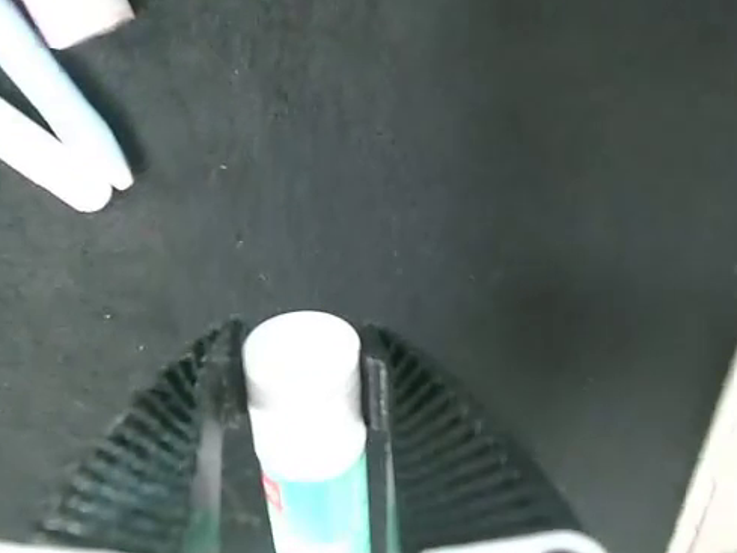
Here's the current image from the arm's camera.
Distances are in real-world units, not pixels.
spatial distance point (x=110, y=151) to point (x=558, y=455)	16.6 centimetres
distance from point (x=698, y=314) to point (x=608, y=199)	4.7 centimetres
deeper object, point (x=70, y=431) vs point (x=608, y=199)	point (x=70, y=431)
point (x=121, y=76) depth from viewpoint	17.1 centimetres
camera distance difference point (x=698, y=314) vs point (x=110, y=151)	2.7 centimetres
